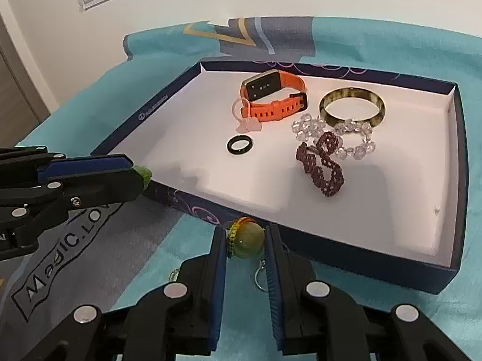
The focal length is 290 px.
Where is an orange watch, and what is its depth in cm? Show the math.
Pixel: (259, 86)
Opposite edges: (244, 98), (305, 91)
Span in pixels = √((305 - 244)² + (98 - 91)²) = 61 px
True span ≈ 6.4 cm
Distance = focal length × true span / span in pixels = 290 × 6.4 / 61 = 30.4 cm
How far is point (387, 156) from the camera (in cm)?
20.7
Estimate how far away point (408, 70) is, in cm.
30.7
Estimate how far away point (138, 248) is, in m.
0.20
